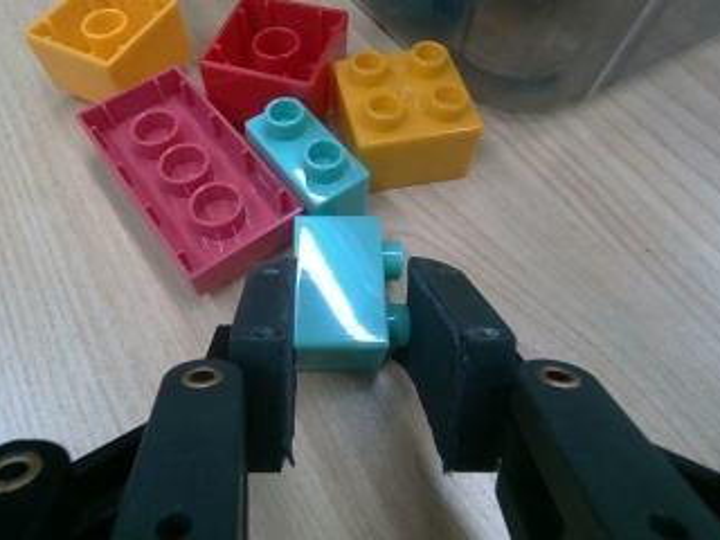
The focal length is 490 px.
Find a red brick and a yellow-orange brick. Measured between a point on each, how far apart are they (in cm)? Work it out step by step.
Red brick: pixel (275, 57), depth ≈ 12.6 cm
Yellow-orange brick: pixel (408, 111), depth ≈ 12.0 cm
Gap in the image plane ≈ 3.7 cm
Depth gap = 12.6 − 12.0 = 0.6 cm
Straight-line distance = √(gap in the image plane² + depth gap²) = √(3.7² + 0.6²) = 3.7 cm
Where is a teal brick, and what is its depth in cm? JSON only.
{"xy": [338, 293], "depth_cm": 8.6}
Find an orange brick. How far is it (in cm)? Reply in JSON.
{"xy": [106, 39], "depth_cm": 13.4}
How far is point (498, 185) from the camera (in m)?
0.13
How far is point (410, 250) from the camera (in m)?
0.12
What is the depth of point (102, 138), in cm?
13.1
